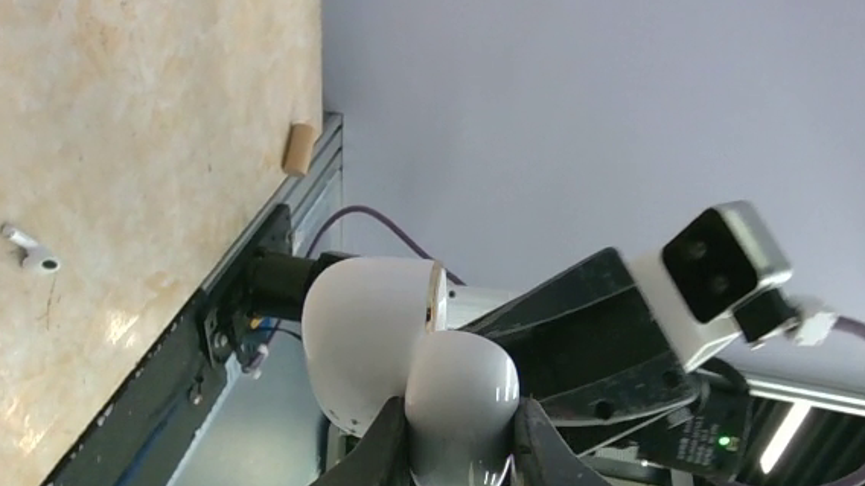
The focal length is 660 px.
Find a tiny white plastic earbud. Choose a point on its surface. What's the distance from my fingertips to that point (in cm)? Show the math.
Where the fingertips would meet: at (464, 415), depth ≈ 14.9 cm
Tiny white plastic earbud: at (465, 386), depth ≈ 12.2 cm
Forward = object depth - fingertip depth = 12.2 - 14.9 = -2.7 cm
Right of the fingertips ≈ 0.0 cm
Down from the fingertips ≈ -0.9 cm
Distance = √(forward² + right² + down²) = √((-2.7)² + 0.0² + (-0.9)²) = 2.8 cm
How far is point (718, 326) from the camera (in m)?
0.30
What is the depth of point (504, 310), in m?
0.27
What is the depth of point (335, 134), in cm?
83.5
